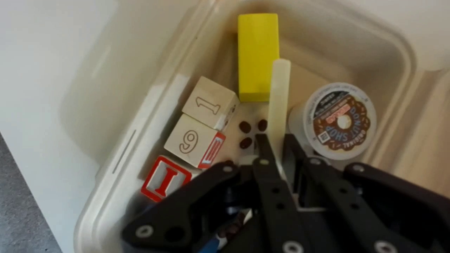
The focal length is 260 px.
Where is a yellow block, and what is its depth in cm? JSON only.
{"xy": [258, 46], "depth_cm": 18.9}
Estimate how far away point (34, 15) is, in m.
0.232
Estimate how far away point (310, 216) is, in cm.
9.3
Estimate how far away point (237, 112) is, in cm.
21.6
